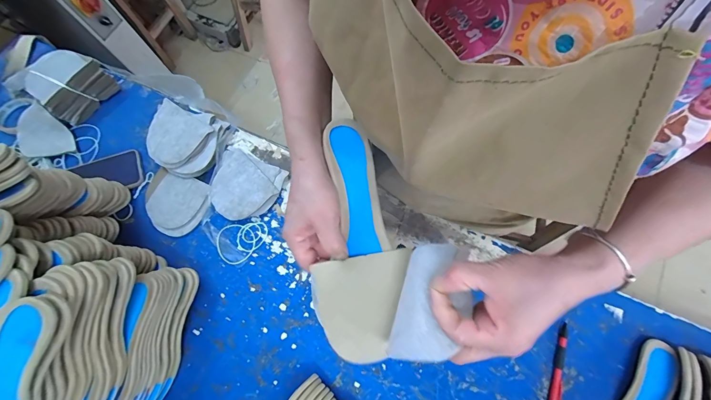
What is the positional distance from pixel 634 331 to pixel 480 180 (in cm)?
46.3

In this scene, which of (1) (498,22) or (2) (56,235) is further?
(2) (56,235)

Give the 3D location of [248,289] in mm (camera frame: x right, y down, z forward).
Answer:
(-177, 148, 518)

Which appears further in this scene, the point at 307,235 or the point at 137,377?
the point at 137,377

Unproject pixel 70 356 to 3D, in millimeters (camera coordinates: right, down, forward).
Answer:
(-322, 177, 354)

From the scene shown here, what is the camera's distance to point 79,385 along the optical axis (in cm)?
36.8

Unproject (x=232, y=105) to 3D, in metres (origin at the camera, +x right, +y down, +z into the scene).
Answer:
(-0.545, -0.420, 1.392)

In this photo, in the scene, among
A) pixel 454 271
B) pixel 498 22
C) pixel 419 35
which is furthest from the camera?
pixel 454 271

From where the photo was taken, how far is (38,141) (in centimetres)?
60.3

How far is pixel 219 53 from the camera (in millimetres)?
1534

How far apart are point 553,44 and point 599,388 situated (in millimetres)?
513

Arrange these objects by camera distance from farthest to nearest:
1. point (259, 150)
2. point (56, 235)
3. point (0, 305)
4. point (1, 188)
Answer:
point (259, 150) > point (56, 235) > point (1, 188) > point (0, 305)

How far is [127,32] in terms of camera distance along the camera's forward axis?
43.00 inches

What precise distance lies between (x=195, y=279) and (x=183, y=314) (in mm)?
52

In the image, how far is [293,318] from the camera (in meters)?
0.499

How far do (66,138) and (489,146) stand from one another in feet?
2.506

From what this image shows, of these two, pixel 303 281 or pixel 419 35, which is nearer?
pixel 419 35

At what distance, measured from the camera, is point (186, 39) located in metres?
1.535

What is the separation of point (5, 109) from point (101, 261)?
0.524m

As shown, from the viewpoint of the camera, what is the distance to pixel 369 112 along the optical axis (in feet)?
0.864

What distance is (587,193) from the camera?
0.181m

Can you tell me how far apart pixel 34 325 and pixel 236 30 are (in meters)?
1.540

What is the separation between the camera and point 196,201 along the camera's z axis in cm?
56.1
